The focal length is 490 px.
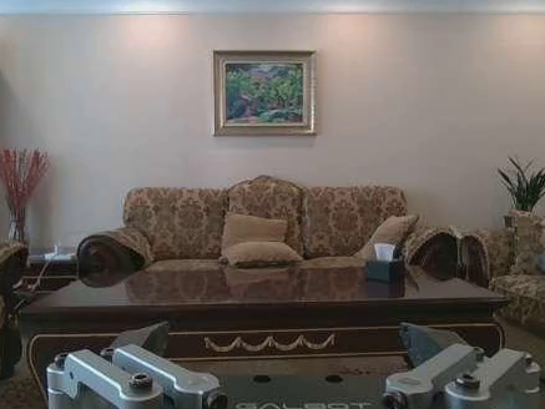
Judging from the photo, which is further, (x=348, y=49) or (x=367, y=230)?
(x=348, y=49)

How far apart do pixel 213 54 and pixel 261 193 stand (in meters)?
1.174

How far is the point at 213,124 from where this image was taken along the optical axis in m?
3.831

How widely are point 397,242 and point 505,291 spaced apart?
80.7 centimetres

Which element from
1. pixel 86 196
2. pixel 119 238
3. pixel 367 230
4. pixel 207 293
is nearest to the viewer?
pixel 207 293

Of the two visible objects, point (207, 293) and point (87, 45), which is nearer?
point (207, 293)

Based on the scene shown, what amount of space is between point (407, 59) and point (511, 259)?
6.441ft

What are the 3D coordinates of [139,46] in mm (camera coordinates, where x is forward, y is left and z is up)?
(3810, 1039, 1226)

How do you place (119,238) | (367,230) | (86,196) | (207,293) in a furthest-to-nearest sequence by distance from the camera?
(86,196) > (367,230) > (119,238) > (207,293)

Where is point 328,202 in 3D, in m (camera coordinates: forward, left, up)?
(3.581, -0.407, 0.011)

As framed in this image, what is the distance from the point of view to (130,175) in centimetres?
381.3

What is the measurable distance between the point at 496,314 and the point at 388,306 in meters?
1.046

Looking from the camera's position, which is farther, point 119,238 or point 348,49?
point 348,49

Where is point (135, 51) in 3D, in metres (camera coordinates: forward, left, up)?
(3.809, 1.068, 1.187)

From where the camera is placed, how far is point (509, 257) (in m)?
2.622

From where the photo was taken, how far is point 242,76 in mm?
3841

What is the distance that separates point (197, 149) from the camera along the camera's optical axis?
3.839 m

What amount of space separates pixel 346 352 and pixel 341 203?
193.8 centimetres

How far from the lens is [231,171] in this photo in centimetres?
385.6

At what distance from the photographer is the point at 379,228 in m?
3.359

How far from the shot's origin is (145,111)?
12.516 ft

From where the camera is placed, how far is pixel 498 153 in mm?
3962

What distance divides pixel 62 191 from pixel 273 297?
8.667 ft
